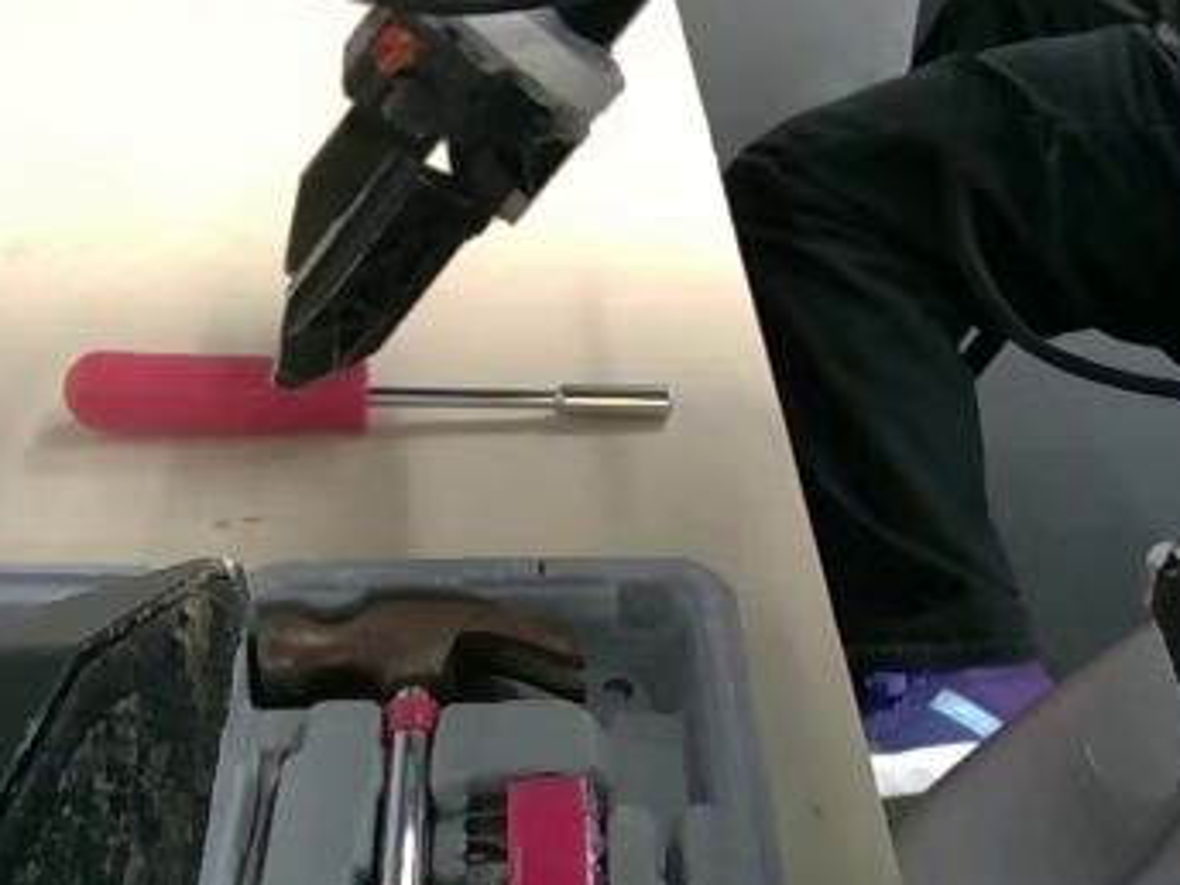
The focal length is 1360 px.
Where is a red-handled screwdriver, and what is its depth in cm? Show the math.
Pixel: (118, 392)
Opposite edges: (66, 392), (669, 410)
Size in pixels = sqrt((669 - 66)^2 + (410 - 392)^2) = 603 px
Real size: about 17.3 cm
Depth = focal length * real size / size in pixels = 1360 * 17.3 / 603 = 39.0 cm
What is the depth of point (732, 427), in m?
0.388
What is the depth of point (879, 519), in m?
0.894
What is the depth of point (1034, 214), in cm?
88.7
